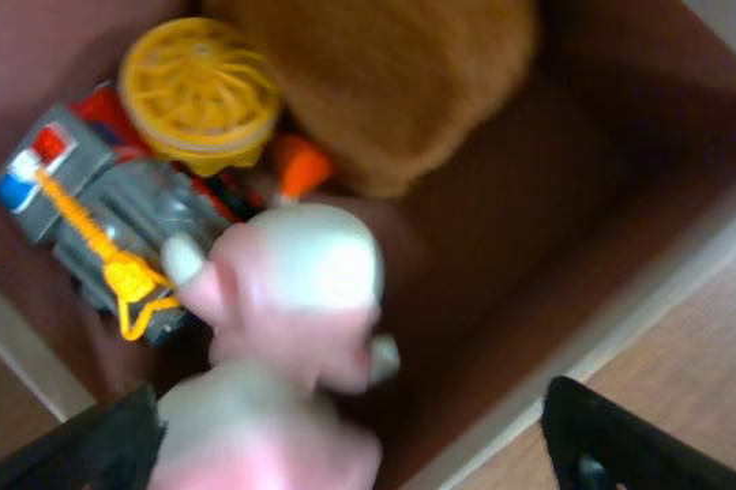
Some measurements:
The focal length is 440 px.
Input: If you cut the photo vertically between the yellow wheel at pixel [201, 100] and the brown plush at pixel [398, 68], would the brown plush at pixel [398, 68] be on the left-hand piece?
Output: No
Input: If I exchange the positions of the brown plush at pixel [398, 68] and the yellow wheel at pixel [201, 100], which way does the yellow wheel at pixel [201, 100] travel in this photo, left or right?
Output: Right
